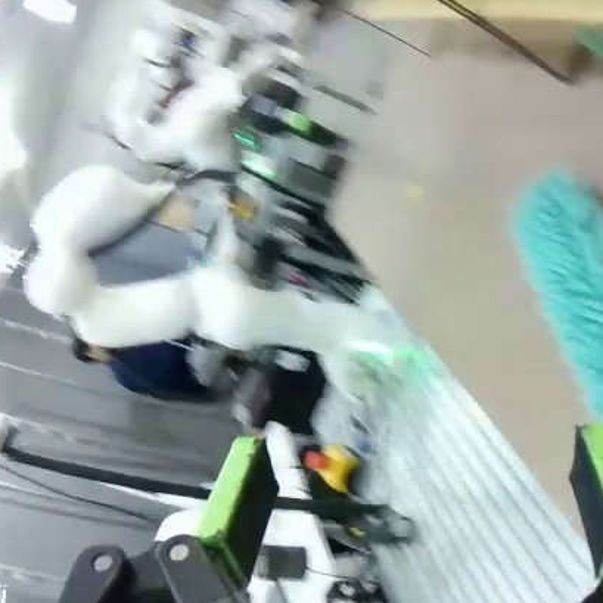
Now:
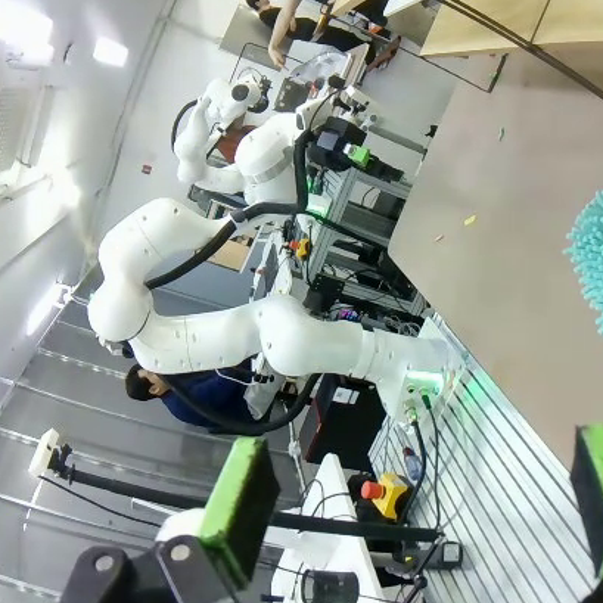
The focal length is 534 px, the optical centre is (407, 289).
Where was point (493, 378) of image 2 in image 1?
[438, 353]
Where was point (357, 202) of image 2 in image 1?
[303, 162]
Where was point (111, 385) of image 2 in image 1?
[60, 350]
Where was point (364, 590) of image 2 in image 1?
[318, 566]
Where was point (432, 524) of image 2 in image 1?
[382, 497]
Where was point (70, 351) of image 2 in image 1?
[18, 317]
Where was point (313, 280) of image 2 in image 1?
[258, 244]
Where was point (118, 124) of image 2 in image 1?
[62, 85]
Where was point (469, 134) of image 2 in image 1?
[413, 102]
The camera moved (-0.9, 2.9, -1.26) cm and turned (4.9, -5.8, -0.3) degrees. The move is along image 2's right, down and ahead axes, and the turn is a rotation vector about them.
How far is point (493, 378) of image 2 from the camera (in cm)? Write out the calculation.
In image 1: (438, 353)
Lens distortion: small
Without the rotation = (438, 353) rotated by (-4.9, 5.8, 0.3) degrees = (493, 401)
Parallax in y = 401 − 378 = 23 px
Pixels from centre = 401 − 289 = 112 px
Depth = (focal length × move down − pixels from centre × move ahead) ÷ parallax = (534 × 2.9 − 112 × (-1.26)) ÷ 23 = (1548.6 − (-141.12)) ÷ 23 = 1689.72 ÷ 23 = 73.5 cm
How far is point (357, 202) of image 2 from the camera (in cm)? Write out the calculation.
In image 1: (303, 162)
Lens distortion: small
Without the rotation = (303, 162) rotated by (-4.9, 5.8, 0.3) degrees = (360, 210)
Parallax in y = 210 − 202 = 8 px, too small to triangulate
Depth ≈ 321.9 cm
